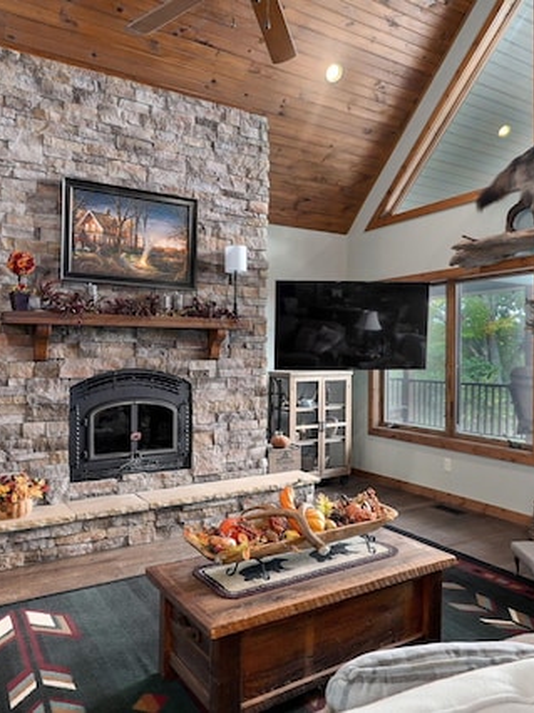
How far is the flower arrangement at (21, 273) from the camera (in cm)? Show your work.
Opposite edges: (21, 250), (21, 291)
Real size ≈ 27.1 cm
Size in the image = 291 - 250 = 41 px
Focal length ≈ 540 px
Distance = focal length * real size / size in the image = 540 * 27.1 / 41 = 356.9 cm
